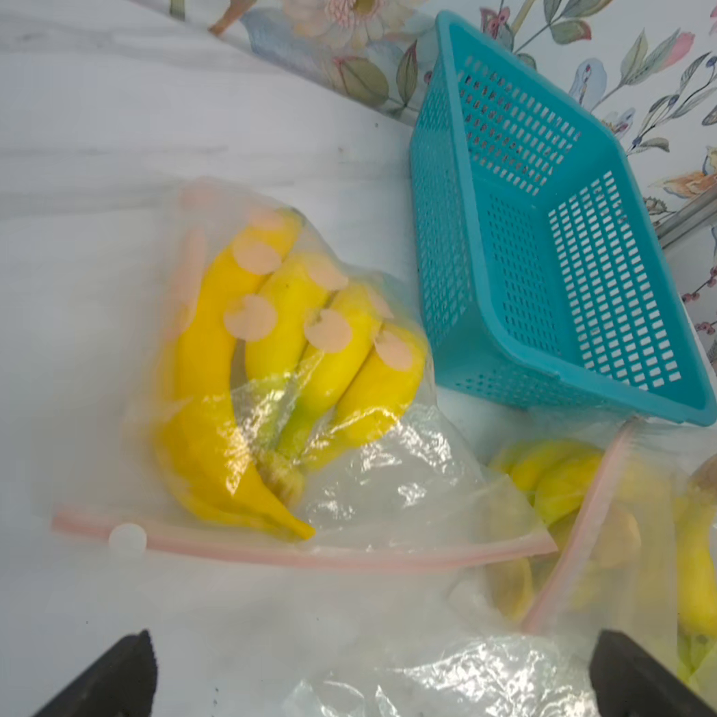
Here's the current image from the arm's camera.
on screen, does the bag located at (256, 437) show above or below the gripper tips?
above
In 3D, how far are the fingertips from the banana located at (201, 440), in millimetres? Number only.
133
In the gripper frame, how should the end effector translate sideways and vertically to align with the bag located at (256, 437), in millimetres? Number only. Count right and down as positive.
(-54, 21)
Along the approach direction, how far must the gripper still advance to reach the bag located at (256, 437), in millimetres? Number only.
118
